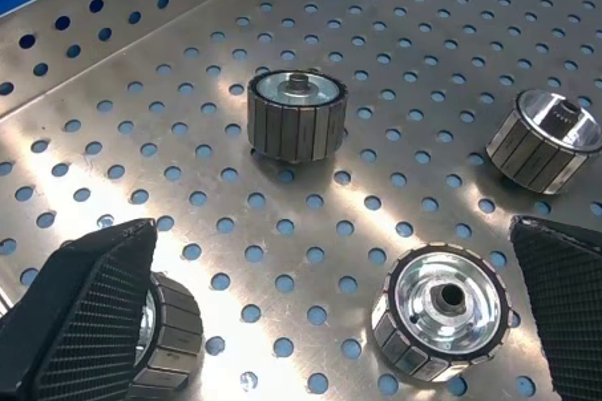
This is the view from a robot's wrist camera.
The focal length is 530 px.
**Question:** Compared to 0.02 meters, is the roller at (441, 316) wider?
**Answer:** yes

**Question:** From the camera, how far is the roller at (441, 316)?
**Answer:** around 16.0 centimeters

